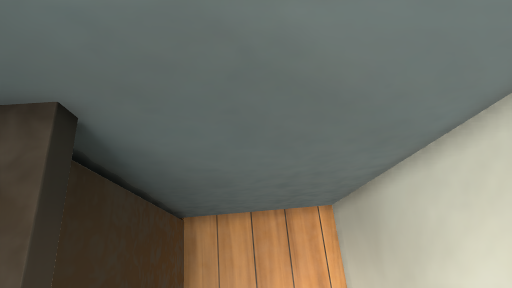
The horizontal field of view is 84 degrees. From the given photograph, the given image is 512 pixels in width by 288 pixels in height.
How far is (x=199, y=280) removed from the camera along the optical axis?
3.501ft

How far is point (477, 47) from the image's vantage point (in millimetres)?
277

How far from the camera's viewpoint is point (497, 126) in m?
0.398

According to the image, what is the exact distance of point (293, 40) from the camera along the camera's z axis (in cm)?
24.5

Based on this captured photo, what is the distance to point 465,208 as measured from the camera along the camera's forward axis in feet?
1.530

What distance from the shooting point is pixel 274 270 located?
3.563ft

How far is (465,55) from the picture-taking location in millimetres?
287

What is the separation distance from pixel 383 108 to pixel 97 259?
48.7 cm

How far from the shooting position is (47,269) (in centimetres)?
26.6

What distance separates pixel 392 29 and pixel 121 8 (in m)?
0.216

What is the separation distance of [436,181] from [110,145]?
22.39 inches

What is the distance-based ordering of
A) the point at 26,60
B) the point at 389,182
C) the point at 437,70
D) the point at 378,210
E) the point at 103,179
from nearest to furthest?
the point at 26,60 → the point at 437,70 → the point at 103,179 → the point at 389,182 → the point at 378,210

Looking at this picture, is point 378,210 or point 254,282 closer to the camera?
point 378,210

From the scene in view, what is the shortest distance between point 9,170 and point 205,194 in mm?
533

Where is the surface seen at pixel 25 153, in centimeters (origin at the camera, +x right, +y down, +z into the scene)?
(-22.6, 0.9, 27.7)

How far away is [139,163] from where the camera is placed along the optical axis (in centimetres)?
50.1

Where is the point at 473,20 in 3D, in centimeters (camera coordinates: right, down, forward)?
(18.5, -10.5, 24.1)

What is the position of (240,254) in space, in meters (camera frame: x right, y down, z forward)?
(-0.060, 0.431, 1.104)

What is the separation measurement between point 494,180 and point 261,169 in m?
0.385

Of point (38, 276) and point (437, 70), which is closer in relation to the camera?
point (38, 276)

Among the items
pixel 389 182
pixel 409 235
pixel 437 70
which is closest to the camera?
pixel 437 70

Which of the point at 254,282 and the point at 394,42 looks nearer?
the point at 394,42

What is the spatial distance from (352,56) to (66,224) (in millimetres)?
409
